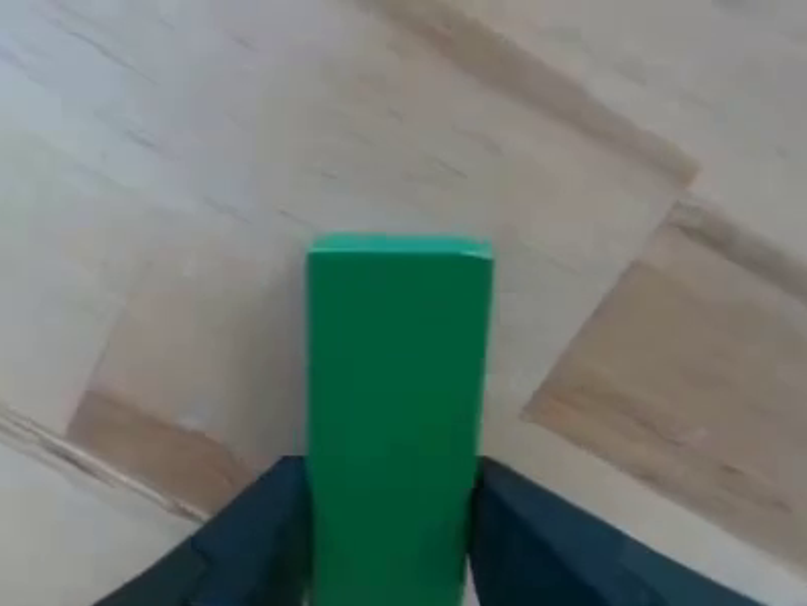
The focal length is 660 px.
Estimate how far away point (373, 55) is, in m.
0.083
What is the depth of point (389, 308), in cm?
8.1
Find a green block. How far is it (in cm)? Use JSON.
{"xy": [399, 287], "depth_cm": 8.0}
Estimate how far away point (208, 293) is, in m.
0.093
